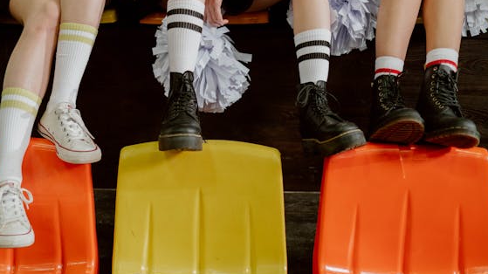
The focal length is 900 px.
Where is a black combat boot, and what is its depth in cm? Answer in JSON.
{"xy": [444, 110], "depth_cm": 241.3}
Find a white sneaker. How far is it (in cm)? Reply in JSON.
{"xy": [10, 217], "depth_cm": 229.5}
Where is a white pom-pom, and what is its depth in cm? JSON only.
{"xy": [348, 2], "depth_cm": 268.1}
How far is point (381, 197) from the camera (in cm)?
236.6
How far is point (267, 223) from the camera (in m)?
2.35
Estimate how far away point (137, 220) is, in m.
2.38
